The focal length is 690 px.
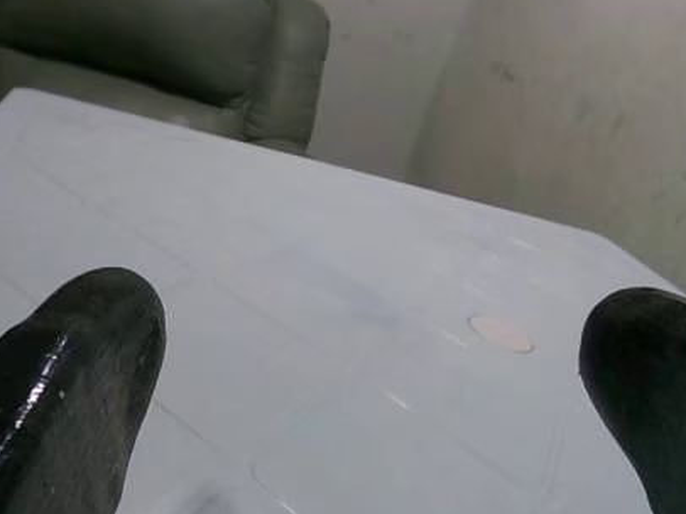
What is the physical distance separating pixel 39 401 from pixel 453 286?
51.4 centimetres

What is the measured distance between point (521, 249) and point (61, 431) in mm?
724

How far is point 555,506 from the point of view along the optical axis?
12.53 inches

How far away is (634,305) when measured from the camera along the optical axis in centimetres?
9.3

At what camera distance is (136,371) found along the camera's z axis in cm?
9.0

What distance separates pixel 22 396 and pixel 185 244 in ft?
1.342

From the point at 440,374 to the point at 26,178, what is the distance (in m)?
0.319

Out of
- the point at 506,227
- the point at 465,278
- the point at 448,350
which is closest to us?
the point at 448,350

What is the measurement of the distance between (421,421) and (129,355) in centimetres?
27.9

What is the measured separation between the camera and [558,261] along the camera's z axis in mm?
761

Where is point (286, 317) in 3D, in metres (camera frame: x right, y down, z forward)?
(-0.034, 0.036, 0.412)

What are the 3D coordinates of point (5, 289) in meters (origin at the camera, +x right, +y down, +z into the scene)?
(-0.165, 0.016, 0.334)

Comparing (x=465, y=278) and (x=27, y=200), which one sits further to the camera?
(x=465, y=278)

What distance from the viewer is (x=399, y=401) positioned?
0.362 metres

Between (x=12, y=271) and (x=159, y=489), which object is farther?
(x=12, y=271)

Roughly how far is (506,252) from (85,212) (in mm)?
433

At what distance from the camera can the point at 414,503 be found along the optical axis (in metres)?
0.287

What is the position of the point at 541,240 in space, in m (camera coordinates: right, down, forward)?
(0.236, -0.019, 0.821)

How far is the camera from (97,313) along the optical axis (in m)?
0.083

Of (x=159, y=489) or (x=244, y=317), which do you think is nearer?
(x=159, y=489)

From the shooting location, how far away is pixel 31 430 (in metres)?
0.062

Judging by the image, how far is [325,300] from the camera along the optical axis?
453mm

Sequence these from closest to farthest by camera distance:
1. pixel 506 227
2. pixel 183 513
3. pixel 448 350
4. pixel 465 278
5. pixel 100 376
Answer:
1. pixel 100 376
2. pixel 183 513
3. pixel 448 350
4. pixel 465 278
5. pixel 506 227
